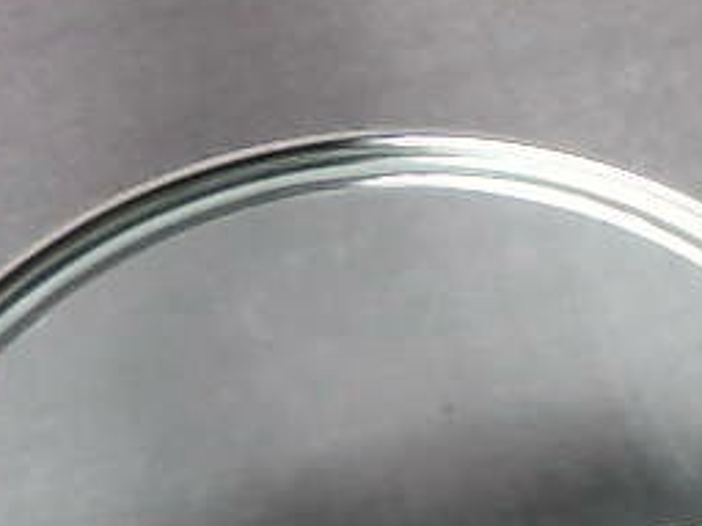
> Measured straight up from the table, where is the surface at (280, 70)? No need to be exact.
0 mm
